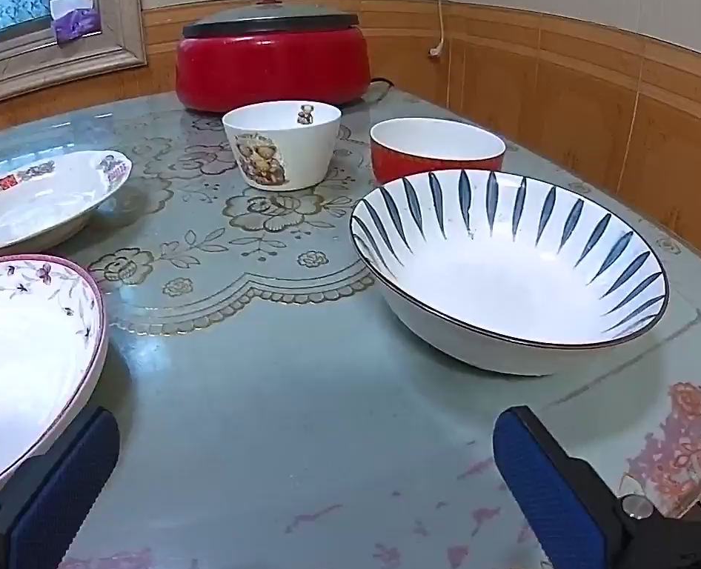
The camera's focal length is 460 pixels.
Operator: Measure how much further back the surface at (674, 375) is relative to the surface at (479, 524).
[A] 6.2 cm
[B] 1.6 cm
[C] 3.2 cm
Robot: [A] 6.2 cm
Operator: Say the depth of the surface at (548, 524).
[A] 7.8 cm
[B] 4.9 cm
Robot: [A] 7.8 cm
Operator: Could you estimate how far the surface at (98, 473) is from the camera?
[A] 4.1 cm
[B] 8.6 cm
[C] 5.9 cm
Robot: [B] 8.6 cm
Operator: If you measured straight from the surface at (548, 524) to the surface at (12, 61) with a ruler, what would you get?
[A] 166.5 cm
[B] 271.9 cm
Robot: [A] 166.5 cm
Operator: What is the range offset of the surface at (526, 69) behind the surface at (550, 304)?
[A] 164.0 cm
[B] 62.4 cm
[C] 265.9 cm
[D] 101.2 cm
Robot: [D] 101.2 cm
